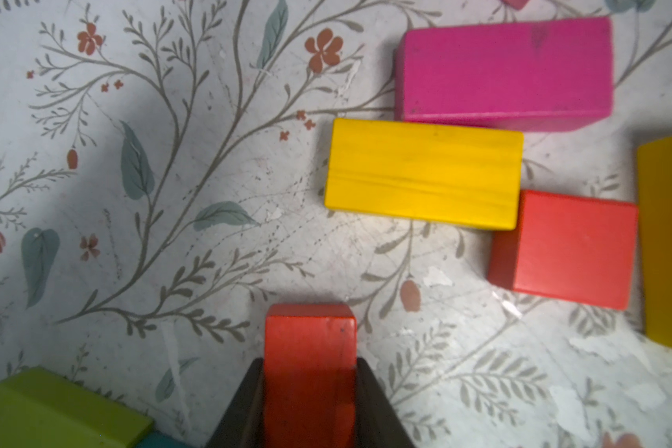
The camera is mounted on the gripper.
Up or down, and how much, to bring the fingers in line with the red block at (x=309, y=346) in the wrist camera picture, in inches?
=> up by 0.7
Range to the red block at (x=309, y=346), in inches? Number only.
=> 3.2
